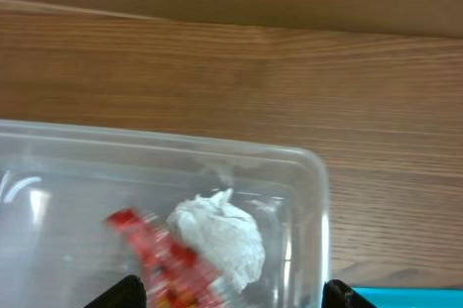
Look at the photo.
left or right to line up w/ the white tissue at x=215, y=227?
left
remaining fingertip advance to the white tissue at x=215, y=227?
16.0 cm
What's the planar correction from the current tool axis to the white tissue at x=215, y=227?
1.7 cm left, then 8.7 cm down
